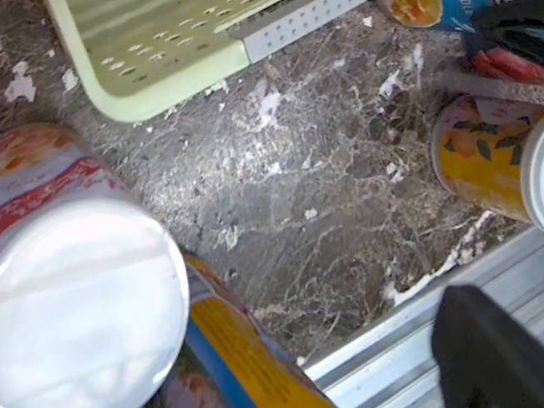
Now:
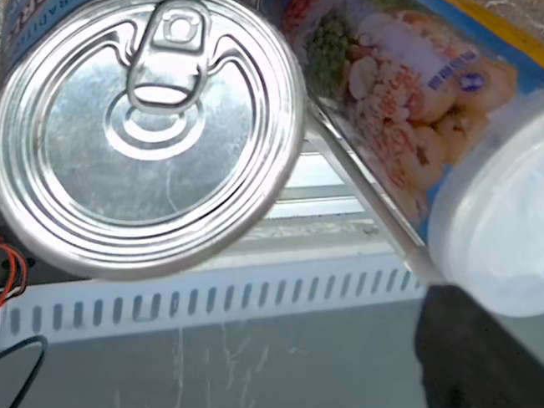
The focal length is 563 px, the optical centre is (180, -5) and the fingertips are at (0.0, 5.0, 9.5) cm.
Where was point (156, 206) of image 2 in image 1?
out of view
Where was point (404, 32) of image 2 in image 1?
[191, 403]
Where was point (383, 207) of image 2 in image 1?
out of view
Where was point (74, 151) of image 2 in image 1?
out of view
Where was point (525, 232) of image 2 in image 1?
out of view
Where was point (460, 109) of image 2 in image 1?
out of view
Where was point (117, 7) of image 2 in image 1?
out of view
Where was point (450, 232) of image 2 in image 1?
out of view
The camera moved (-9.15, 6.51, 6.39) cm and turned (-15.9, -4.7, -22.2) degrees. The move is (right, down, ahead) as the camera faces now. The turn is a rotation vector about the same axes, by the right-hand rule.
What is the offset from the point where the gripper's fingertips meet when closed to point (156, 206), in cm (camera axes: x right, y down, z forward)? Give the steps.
Match in image 1: out of view, so can't triangulate
Depth ≈ 15.9 cm
Right of the camera ≈ -0.7 cm
Down from the camera ≈ 5.6 cm
Offset = (right, down, depth) - fingertips = (-0.7, 5.6, 15.9) - (0.0, 5.0, 9.5) = (-0.7, 0.6, 6.4) cm
Would closing now pinch that exact spot? no
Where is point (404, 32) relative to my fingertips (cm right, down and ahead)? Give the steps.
Match in image 1: (191, 403)
Lens distortion: small
With the camera's turn undone = (191, 403) rotated by (15.9, 4.7, 22.2) degrees = (126, 189)
Parallax in x = 126 - 404 = -278 px
Pixels from centre = 126 - 180 = -54 px
Depth = (focal length * move right - pixels from centre * move ahead) / parallax = (563 * (-9.15) - (-54) * 6.39) / (-278) = (-5151.45 - (-345.06)) / (-278) = -4806.39 / (-278) = 17.3 cm
Right of the camera = (x - centre x) * depth / focal length = (404 - 180) * 17.3 / 563 = 6.9 cm
Down from the camera = (y - centre y) * depth / focal length = (32 - (-5)) * 17.3 / 563 = 1.1 cm
Offset = (right, down, depth) - fingertips = (6.9, 1.1, 17.3) - (0.0, 5.0, 9.5) = (6.9, -3.9, 7.8) cm
Would closing now pinch that exact spot? no
